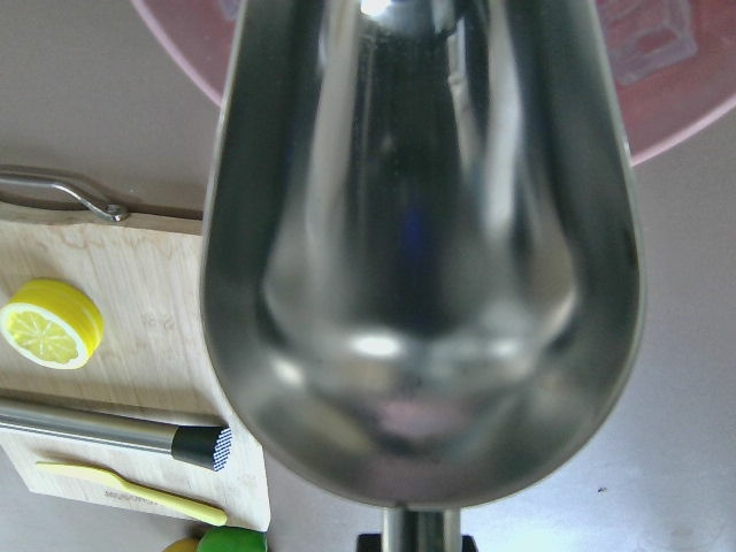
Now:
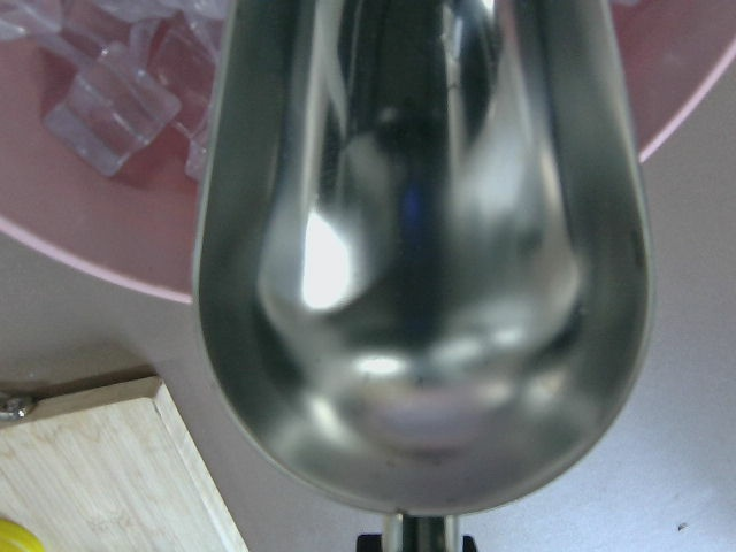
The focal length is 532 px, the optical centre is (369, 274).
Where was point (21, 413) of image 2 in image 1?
[117, 217]
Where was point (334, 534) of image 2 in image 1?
hidden
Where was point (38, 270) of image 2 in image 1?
[161, 110]
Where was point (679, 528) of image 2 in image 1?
[599, 490]
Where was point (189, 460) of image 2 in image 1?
hidden
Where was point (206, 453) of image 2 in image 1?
hidden
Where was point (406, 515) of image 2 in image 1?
moved
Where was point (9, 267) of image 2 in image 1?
[140, 100]
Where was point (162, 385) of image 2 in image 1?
hidden
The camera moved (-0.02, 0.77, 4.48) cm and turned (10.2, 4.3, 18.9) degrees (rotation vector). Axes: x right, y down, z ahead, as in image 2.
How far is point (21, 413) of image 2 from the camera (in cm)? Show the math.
Same point in image 1: (117, 217)
Lens distortion: small
Without the rotation = (117, 217) rotated by (-10.2, -4.3, -18.9) degrees = (74, 406)
Disparity in x = 74 - 21 = 53 px
Pixels from centre = 74 - 369 = -295 px
Depth = (focal length * move right - pixels from centre * move ahead) / disparity = (532 * (-0.02) - (-295) * 4.48) / 53 = (-10.64 - (-1321.6)) / 53 = 1310.96 / 53 = 24.7 cm
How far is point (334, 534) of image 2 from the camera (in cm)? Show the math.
Same point in image 1: hidden, so can't triangulate
Depth: about 31.6 cm
